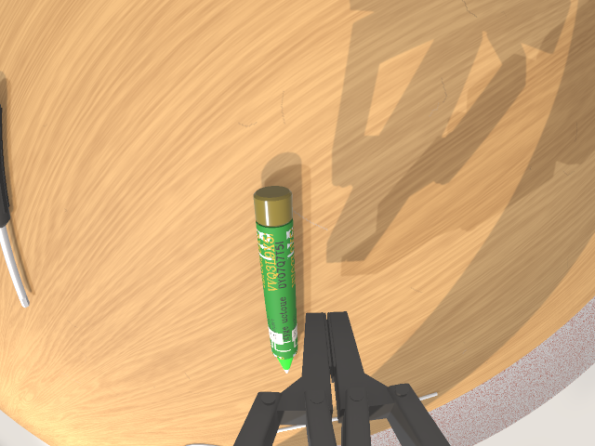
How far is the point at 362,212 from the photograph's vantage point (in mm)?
121

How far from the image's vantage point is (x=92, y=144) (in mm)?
103

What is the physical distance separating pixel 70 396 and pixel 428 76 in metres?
0.455

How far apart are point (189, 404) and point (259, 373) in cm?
9.3

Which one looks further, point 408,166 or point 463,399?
point 463,399

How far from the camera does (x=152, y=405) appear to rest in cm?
20.8

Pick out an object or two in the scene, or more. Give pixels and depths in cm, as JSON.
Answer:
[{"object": "marker", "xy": [278, 268], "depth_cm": 11.6}]

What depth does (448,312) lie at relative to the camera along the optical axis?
0.154 m

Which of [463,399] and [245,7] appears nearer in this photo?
[245,7]

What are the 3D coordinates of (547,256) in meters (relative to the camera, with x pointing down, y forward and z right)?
(0.023, 0.139, 0.170)

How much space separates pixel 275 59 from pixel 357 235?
0.083 meters

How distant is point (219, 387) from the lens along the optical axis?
18.5 cm

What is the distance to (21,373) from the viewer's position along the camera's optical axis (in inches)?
8.70

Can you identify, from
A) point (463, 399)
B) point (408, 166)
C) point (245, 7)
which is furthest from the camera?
point (463, 399)

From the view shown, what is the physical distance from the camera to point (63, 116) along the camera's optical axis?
95 millimetres

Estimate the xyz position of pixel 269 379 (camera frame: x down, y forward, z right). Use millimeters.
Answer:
(110, 178, -20)

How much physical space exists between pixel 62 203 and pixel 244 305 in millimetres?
115

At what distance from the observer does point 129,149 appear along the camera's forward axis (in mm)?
105
